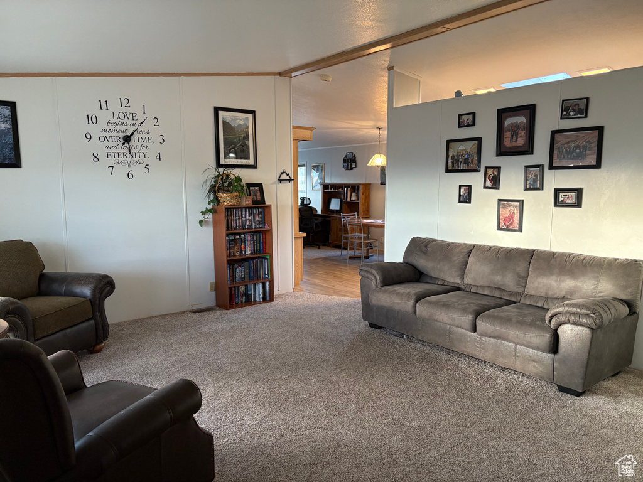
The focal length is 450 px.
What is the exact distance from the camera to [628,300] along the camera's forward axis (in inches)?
126

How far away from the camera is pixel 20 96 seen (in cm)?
404

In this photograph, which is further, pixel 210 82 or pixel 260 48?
pixel 210 82

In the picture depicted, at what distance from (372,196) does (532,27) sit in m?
7.16

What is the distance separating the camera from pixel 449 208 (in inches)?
182

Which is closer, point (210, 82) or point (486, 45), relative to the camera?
point (486, 45)

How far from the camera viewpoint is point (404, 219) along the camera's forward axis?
16.8 feet

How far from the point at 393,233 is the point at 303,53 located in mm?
2211

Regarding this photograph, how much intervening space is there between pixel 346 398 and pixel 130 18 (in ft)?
9.60

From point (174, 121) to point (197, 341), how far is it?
237 centimetres

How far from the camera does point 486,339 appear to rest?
339 cm

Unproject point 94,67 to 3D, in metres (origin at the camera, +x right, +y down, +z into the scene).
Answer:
(-2.10, -1.61, 4.13)

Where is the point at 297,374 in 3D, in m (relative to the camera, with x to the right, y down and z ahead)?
(-0.17, 0.98, 3.28)

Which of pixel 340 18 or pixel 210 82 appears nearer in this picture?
pixel 340 18

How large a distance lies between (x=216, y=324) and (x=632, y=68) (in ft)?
13.6

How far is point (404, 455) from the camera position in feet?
7.56

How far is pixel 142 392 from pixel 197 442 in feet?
1.14

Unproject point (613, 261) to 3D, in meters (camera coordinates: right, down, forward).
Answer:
(2.19, 0.15, 3.35)

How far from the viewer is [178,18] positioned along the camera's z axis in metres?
3.11

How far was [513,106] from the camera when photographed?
13.2ft

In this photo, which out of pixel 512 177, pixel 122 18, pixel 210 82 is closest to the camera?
pixel 122 18

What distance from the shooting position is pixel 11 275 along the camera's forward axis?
365cm

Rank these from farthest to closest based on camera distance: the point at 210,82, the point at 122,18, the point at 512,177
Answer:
the point at 210,82 → the point at 512,177 → the point at 122,18
